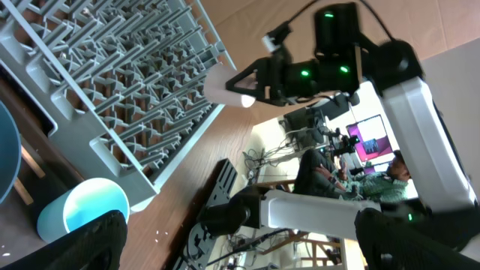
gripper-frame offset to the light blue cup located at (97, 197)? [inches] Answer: Left: 7.1 inches, down: 5.2 inches and forward: 6.6 inches.
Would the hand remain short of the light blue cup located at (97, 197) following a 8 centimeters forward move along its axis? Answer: Yes.
